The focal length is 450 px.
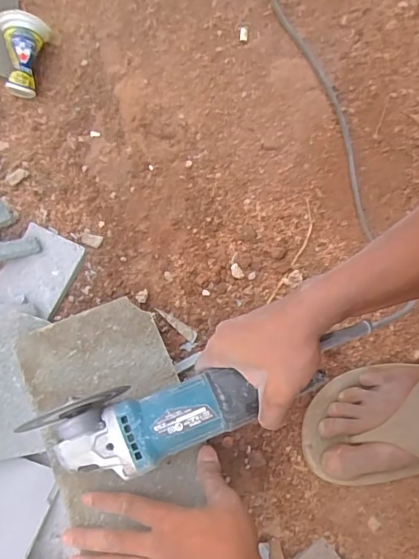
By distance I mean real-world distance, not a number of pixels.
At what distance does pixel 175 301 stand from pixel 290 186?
206 millimetres

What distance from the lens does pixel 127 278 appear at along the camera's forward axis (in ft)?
1.874

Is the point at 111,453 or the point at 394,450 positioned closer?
the point at 111,453

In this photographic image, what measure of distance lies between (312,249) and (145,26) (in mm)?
379

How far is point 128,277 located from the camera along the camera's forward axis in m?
0.571

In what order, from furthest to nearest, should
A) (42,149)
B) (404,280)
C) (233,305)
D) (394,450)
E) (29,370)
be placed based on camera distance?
(42,149)
(233,305)
(29,370)
(394,450)
(404,280)

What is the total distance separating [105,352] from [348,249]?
318 millimetres

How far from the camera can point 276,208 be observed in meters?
0.574

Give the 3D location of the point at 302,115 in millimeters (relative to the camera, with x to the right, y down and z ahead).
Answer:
(116, -203, 588)

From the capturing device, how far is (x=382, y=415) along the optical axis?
0.447 metres

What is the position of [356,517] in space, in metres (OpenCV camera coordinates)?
(0.162, 0.263, 0.468)

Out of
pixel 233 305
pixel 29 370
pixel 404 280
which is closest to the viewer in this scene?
pixel 404 280

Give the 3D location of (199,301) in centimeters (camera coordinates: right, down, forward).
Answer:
(-1.2, 2.8, 55.4)

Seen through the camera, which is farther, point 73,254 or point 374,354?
point 73,254

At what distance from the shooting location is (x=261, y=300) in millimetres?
543

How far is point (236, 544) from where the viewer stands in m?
0.341

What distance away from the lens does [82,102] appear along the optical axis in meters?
0.642

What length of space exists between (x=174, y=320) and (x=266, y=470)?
206 millimetres

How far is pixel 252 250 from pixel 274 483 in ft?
0.900

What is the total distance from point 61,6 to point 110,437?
2.043 feet

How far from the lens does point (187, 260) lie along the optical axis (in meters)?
0.558

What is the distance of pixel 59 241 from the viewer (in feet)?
1.879

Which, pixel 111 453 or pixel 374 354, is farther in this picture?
pixel 374 354
